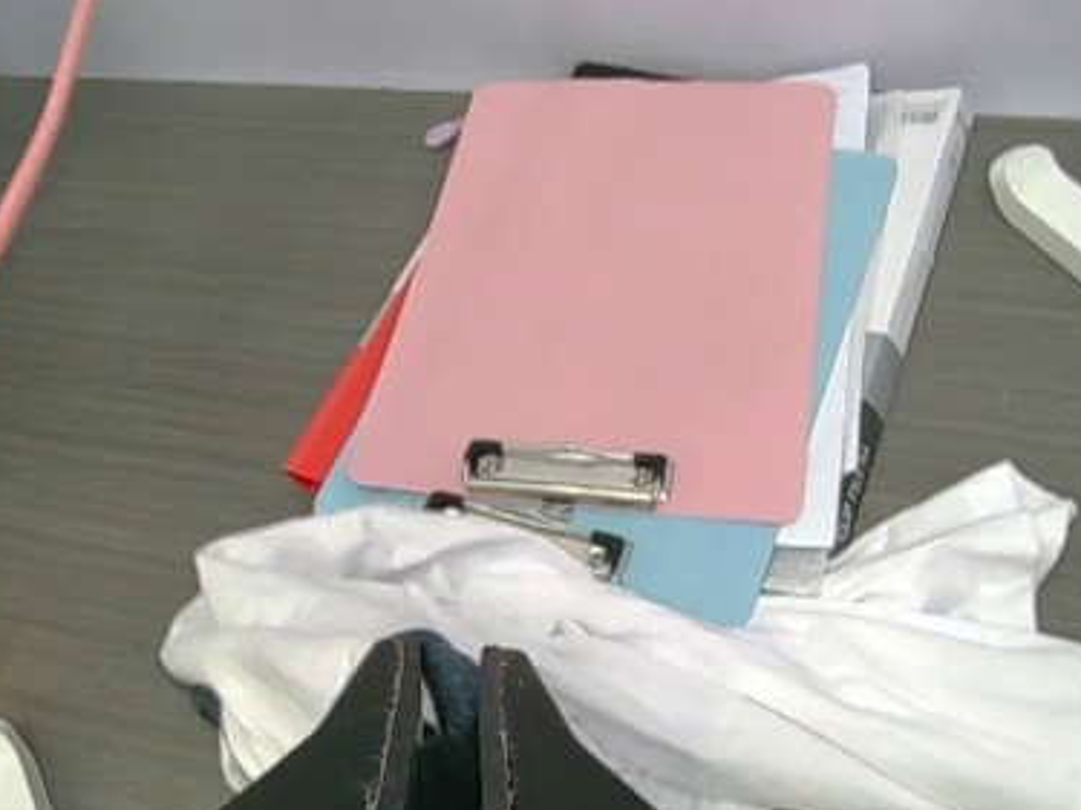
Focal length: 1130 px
Which way should the wrist camera pan, left or right, to bring the white cloth at (906, 699) to the middle of the image?
A. left
B. right
B
Moving sideways at a steady speed, the white cloth at (906, 699) would exit the picture slowest by heading which way, right or left?
A. left
B. right
A
